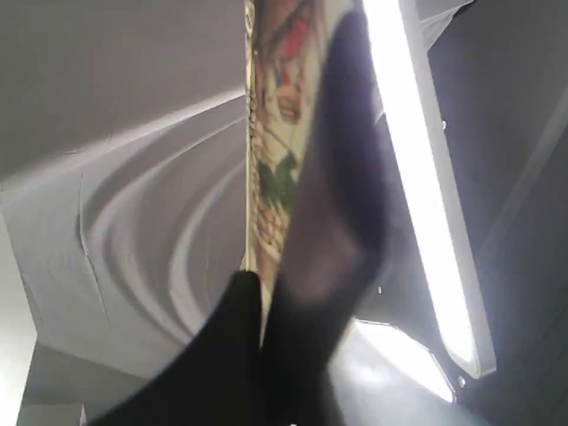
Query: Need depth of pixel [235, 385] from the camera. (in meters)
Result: 0.07 metres from the camera.
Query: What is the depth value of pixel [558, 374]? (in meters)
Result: 4.18 metres from the camera.
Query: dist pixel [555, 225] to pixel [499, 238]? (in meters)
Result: About 0.41 metres, straight-line.
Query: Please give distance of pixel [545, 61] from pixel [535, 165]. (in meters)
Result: I'd say 0.68 metres.
